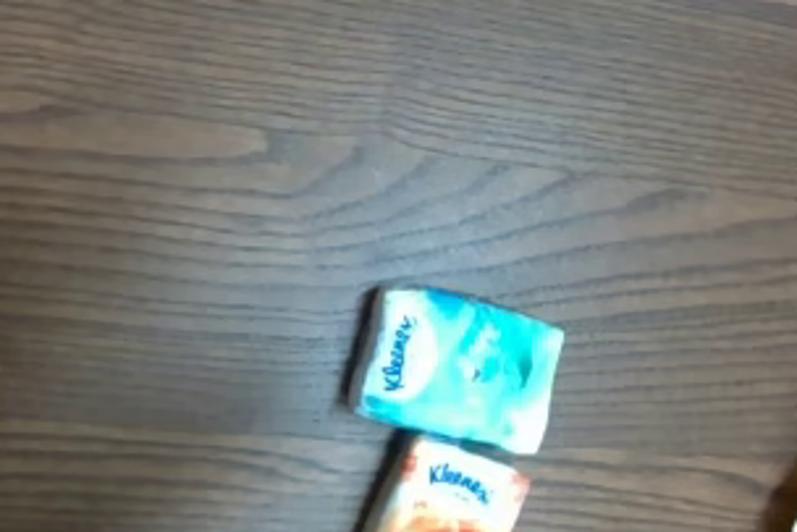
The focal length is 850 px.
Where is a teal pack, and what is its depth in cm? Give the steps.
Location: (454, 378)
Edge pixels: (362, 345), (552, 389)
Size in pixels = √((552 - 362)² + (389 - 345)²) = 195 px
Real size ≈ 7.6 cm
Depth = focal length × real size / size in pixels = 850 × 7.6 / 195 = 33.1 cm
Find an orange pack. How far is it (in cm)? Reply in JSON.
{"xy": [441, 528], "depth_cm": 32.9}
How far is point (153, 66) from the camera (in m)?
0.33
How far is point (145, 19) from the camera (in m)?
0.33
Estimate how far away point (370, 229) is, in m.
0.35
